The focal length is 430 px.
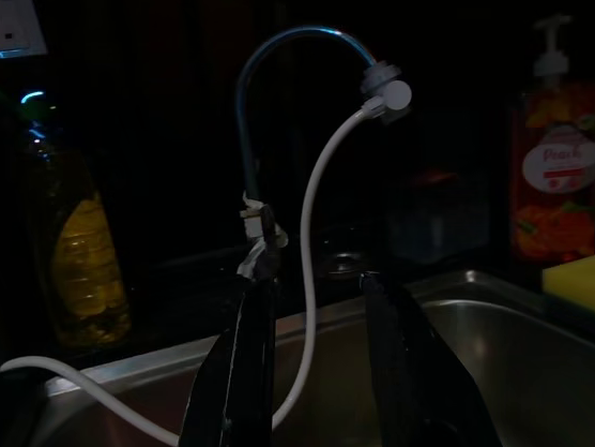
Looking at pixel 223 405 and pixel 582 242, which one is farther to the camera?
pixel 582 242

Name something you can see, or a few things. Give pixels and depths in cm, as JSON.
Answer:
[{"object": "tap", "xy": [246, 134], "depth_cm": 48.9}, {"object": "orange soap bottle", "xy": [557, 172], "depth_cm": 50.7}, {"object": "yellow sponge", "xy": [585, 283], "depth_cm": 41.7}]

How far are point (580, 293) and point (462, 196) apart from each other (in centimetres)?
20.3

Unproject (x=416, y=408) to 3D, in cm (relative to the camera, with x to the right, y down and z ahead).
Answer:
(1.8, 2.8, 6.5)

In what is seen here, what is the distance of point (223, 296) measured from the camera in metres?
0.556

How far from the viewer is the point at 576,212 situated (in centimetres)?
51.3

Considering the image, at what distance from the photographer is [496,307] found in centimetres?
50.9

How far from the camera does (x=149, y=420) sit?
0.431m

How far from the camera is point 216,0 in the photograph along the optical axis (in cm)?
51.3

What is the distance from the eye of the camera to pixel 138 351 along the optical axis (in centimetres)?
47.1

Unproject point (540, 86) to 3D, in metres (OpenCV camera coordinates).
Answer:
(0.285, -0.161, 0.510)

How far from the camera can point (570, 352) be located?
428mm

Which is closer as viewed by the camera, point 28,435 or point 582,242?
point 28,435

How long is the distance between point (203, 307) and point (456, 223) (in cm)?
35.4

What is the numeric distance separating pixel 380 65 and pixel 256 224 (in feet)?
0.738

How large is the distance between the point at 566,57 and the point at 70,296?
2.079 ft

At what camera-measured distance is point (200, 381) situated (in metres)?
0.071

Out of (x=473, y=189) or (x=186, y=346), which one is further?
(x=473, y=189)
